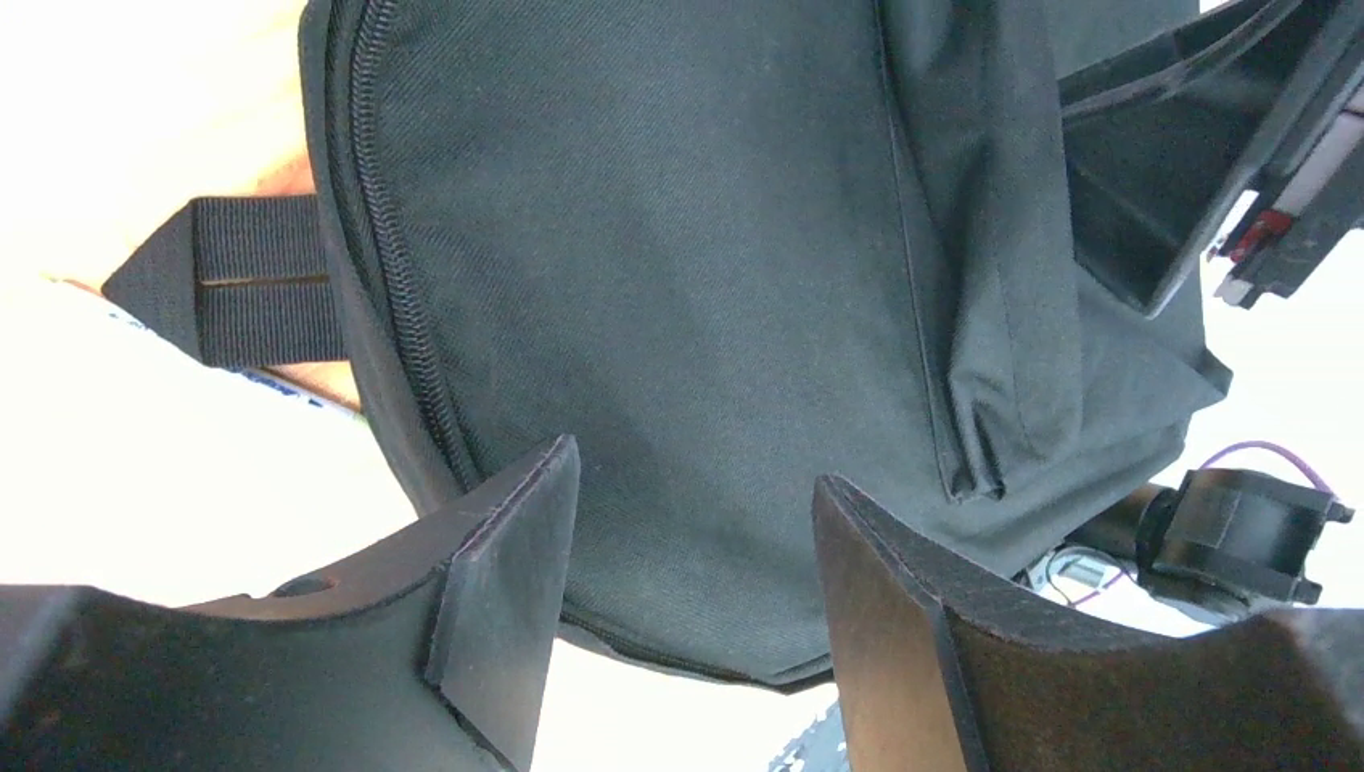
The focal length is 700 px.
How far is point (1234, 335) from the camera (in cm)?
60.9
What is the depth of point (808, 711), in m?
0.40
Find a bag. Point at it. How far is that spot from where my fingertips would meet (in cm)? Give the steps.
Where the fingertips would meet: at (691, 480), depth ≈ 14.9 cm
Bag: at (679, 237), depth ≈ 19.7 cm
Forward = object depth - fingertip depth = 19.7 - 14.9 = 4.8 cm
Right of the fingertips ≈ -0.3 cm
Down from the fingertips ≈ -6.3 cm
Straight-line distance = √(forward² + right² + down²) = √(4.8² + (-0.3)² + (-6.3)²) = 7.9 cm
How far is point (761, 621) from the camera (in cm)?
21.0
